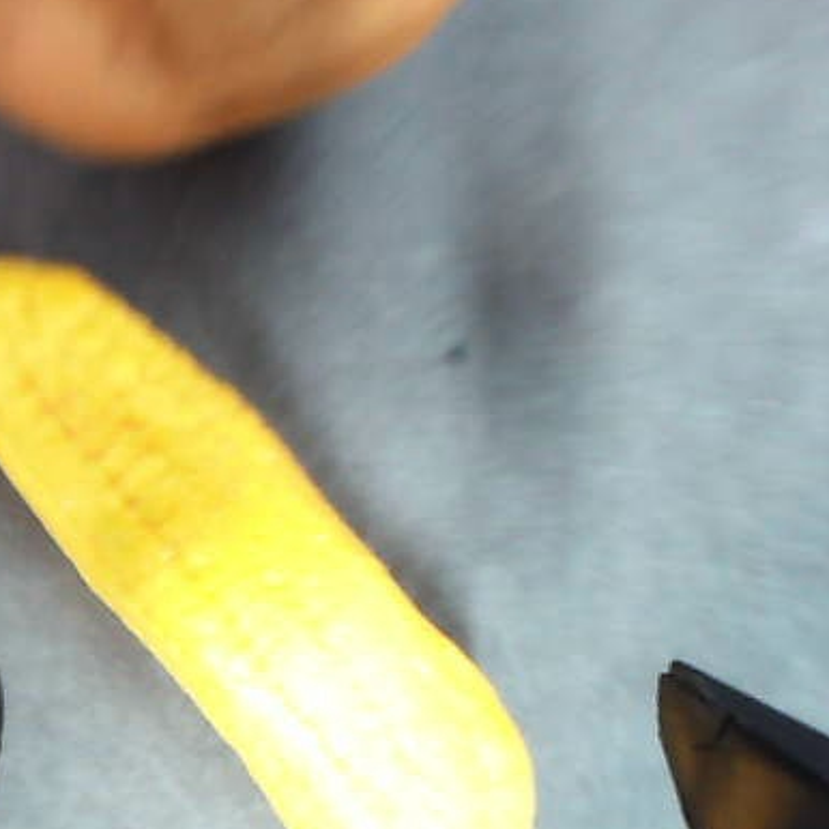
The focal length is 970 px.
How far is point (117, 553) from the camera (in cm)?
15.4
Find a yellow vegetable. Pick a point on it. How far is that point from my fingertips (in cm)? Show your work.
Where the fingertips would meet: pixel (333, 699), depth ≈ 13.3 cm
Yellow vegetable: pixel (383, 748), depth ≈ 15.8 cm
Forward = object depth − fingertip depth = 15.8 − 13.3 = 2.5 cm
Right of the fingertips ≈ 0.8 cm
Down from the fingertips ≈ 1.3 cm
Straight-line distance = √(forward² + right² + down²) = √(2.5² + 0.8² + 1.3²) = 2.9 cm
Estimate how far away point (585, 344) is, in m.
0.215
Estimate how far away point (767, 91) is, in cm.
22.7
